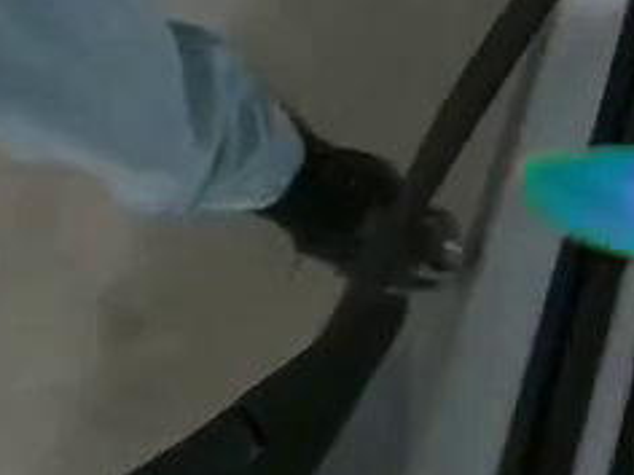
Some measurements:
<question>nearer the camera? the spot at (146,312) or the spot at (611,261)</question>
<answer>the spot at (611,261)</answer>
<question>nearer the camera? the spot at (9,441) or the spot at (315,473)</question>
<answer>the spot at (315,473)</answer>
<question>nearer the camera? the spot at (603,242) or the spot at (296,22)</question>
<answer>the spot at (603,242)</answer>
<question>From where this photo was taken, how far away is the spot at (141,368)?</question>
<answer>78.9 cm</answer>
